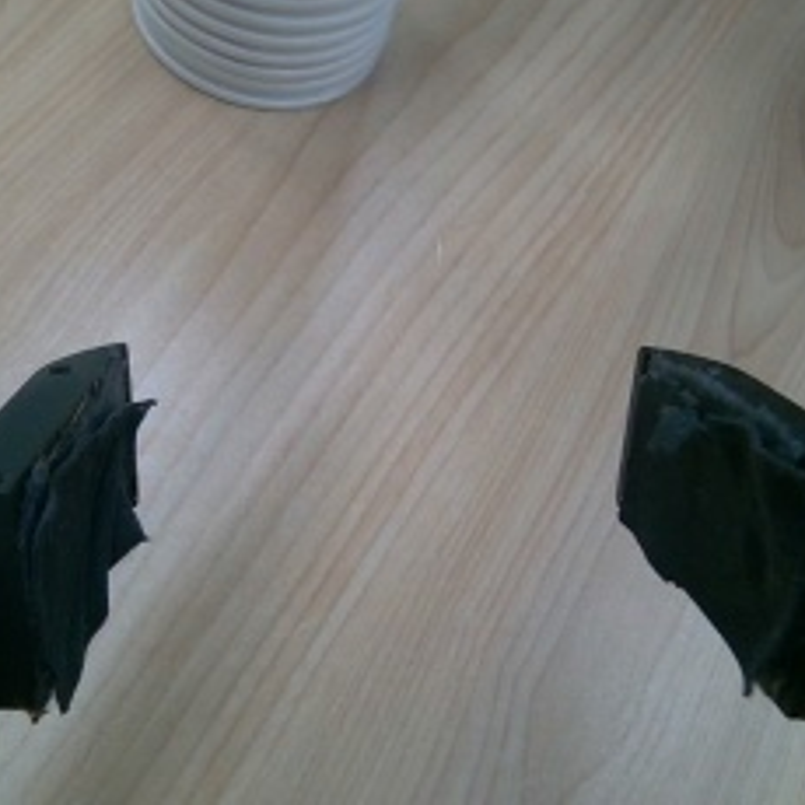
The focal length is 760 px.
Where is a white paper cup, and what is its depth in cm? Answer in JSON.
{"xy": [271, 33], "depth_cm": 18.1}
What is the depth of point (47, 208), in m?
0.182
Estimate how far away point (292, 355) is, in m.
0.177
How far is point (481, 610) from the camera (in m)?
0.161
